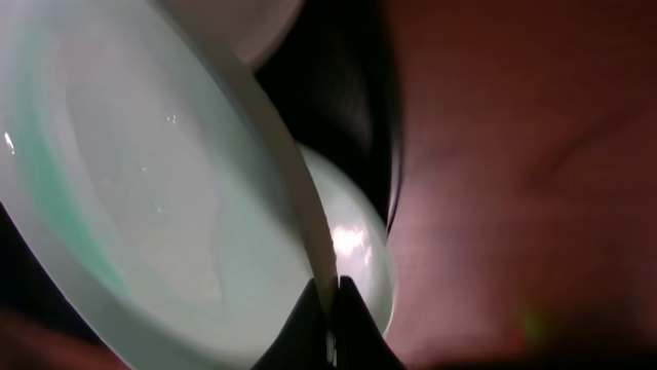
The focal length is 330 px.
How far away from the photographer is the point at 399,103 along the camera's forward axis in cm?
18.2

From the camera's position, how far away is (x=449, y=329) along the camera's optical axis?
246 millimetres

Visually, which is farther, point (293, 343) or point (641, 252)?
point (641, 252)

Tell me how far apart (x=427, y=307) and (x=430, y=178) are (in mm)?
102

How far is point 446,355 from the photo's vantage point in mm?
258

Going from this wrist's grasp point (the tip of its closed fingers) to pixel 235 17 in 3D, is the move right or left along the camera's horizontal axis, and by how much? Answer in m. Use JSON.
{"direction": "left", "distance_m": 0.046}

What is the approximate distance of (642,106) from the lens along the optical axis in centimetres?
17.0

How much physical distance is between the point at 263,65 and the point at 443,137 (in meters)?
0.108

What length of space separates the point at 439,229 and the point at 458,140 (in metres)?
0.059

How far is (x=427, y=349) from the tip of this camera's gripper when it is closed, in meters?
0.204

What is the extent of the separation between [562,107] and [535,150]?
2.5 centimetres

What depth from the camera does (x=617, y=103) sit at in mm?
170

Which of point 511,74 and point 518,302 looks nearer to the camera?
point 511,74

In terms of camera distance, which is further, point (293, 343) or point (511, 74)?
point (511, 74)

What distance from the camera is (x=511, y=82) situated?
172 millimetres

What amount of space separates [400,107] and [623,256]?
0.170 meters

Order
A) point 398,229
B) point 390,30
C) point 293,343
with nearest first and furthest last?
1. point 293,343
2. point 390,30
3. point 398,229

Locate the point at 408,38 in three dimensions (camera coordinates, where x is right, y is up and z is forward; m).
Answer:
(0.042, 0.073, 0.168)

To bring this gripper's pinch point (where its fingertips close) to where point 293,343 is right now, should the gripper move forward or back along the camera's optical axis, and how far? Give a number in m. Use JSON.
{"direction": "back", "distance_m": 0.035}

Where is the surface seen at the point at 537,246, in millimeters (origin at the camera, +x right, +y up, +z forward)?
(134, -40, 209)

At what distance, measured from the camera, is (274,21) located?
0.558 feet

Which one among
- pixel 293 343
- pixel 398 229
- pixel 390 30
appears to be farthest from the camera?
pixel 398 229

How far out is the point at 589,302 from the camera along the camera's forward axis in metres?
0.222

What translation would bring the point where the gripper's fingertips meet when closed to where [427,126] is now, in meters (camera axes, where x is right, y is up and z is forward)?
(0.057, 0.067, 0.091)

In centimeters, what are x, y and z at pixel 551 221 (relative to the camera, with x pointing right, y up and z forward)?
(13.8, -2.3, 20.1)

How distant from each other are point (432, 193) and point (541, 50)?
9.2cm

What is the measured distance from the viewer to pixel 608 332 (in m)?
0.231
